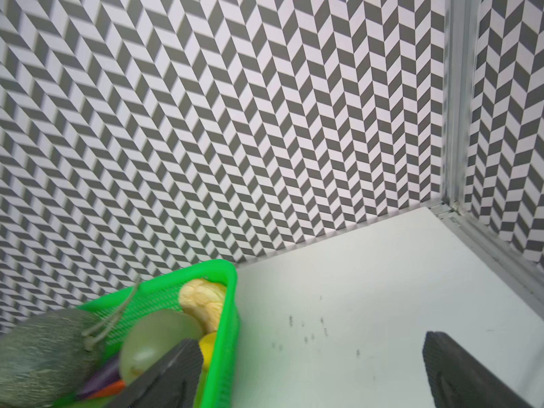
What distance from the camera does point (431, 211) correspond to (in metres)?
0.44

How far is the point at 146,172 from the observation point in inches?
16.92

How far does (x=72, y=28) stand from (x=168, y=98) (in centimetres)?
12.6

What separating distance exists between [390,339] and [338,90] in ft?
1.16

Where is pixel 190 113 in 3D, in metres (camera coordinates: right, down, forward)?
(-0.130, -0.137, 0.382)

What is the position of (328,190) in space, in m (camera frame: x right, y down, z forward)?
(0.117, -0.025, 0.460)

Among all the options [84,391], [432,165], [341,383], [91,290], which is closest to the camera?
[341,383]

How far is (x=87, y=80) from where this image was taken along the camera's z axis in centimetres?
35.5

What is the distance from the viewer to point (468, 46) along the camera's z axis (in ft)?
1.10

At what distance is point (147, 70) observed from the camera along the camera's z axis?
34.9cm

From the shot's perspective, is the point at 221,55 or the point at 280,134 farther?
the point at 280,134

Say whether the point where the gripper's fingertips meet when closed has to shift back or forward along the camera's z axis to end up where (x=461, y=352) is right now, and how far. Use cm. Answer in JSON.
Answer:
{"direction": "back", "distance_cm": 2.8}

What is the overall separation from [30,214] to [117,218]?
146mm

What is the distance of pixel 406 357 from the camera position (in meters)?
0.26

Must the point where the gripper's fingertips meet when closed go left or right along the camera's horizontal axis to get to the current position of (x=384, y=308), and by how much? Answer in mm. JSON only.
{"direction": "right", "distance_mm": 155}

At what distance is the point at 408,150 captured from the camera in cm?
42.7

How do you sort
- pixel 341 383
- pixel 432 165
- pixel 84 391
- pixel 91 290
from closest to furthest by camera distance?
pixel 341 383
pixel 84 391
pixel 432 165
pixel 91 290

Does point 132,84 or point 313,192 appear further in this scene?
point 313,192

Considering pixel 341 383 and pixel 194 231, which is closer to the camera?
pixel 341 383

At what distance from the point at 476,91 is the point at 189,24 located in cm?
45.0

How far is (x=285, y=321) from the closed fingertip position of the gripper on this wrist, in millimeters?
297

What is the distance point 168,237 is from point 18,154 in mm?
258

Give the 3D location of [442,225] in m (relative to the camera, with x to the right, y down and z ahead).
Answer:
(0.321, 0.037, 0.406)

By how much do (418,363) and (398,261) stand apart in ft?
0.51

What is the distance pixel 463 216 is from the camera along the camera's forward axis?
415 mm

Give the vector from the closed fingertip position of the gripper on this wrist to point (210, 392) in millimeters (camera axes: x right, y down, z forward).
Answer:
(-71, 118, 130)

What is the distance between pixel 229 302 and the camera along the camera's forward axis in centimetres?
30.0
